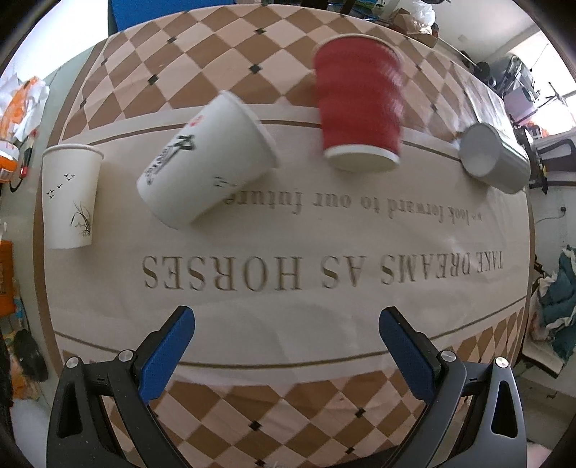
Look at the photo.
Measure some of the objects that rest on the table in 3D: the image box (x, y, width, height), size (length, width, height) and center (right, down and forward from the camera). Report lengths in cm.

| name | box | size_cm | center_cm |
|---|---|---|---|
| white paper cup | [137, 91, 140, 138] | [8.7, 5.7, 7.2] | [-5.9, -4.3, 14.8] |

